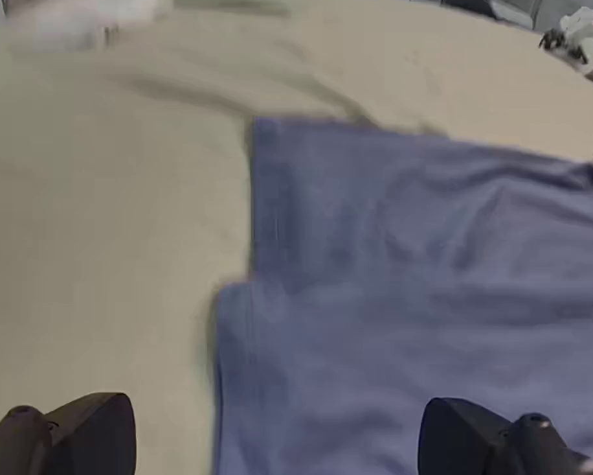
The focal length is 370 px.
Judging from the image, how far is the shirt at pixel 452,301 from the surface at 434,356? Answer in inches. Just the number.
1.8
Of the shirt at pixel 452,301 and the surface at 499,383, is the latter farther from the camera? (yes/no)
no
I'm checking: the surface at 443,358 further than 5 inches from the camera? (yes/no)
yes
